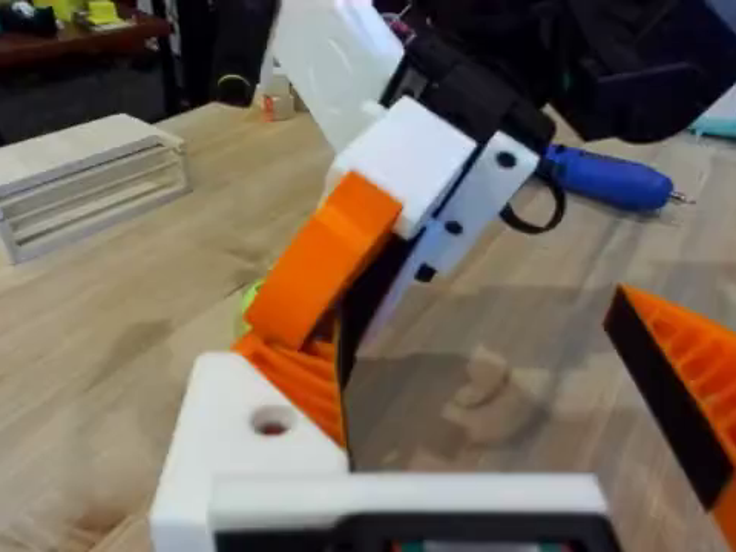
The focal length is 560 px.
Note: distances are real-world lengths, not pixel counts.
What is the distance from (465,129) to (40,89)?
353.8cm

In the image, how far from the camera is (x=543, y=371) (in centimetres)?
39.7

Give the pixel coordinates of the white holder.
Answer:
(250, 450)

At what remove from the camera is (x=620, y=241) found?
543 mm

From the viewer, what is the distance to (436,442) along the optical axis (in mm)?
342

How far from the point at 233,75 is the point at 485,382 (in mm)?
254

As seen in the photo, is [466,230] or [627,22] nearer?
[466,230]

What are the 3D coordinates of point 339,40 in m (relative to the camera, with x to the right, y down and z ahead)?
(-0.013, -0.104, 0.247)

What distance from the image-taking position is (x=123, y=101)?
9.753 ft

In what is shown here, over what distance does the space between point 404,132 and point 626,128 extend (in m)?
0.149

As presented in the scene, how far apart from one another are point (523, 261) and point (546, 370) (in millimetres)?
134

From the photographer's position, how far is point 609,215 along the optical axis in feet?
1.911

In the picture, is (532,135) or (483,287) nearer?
(532,135)

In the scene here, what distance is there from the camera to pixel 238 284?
0.452 meters

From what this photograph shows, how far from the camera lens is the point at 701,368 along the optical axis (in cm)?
13.5

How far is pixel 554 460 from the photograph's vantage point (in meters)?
0.339

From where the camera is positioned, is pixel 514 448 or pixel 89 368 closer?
pixel 514 448

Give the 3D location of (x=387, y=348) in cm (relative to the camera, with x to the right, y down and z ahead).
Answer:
(1.4, 5.3, 40.5)
